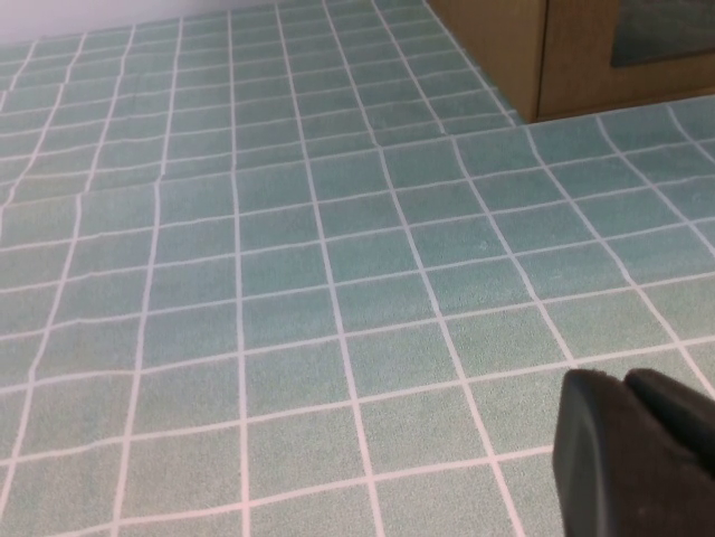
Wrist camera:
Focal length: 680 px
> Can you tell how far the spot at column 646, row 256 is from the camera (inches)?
13.4 in
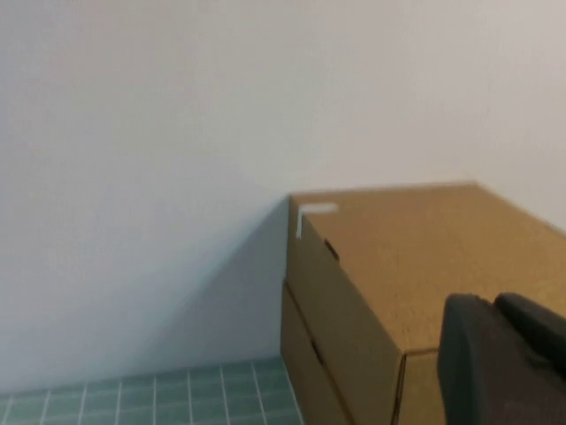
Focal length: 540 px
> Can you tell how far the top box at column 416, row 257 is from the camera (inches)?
23.5 in
